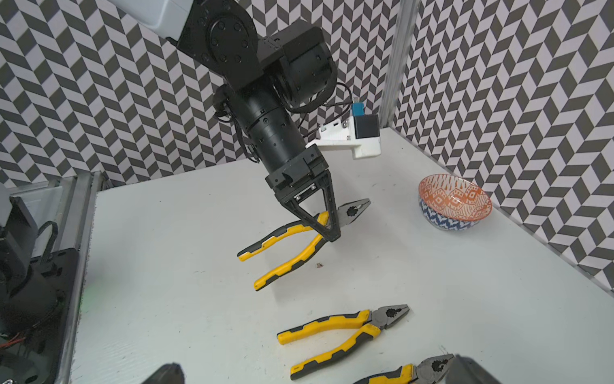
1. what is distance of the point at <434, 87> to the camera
About 24.7 inches.
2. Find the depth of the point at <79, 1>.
About 16.9 inches.
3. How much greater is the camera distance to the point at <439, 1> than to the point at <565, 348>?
About 9.7 inches.
